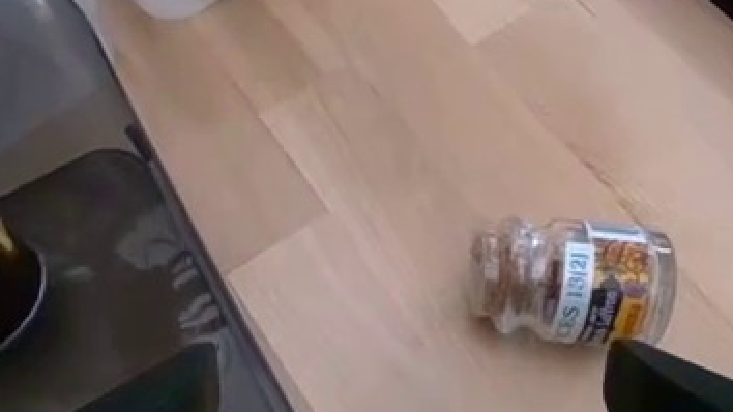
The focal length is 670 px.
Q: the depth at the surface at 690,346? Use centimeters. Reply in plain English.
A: 24.3 centimeters, roughly.
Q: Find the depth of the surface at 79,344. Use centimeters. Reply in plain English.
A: It's about 24.3 centimeters away.
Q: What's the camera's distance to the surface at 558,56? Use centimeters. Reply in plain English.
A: About 29.7 centimeters from the camera.
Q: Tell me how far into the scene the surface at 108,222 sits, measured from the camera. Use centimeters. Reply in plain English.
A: Maybe 26.4 centimeters.
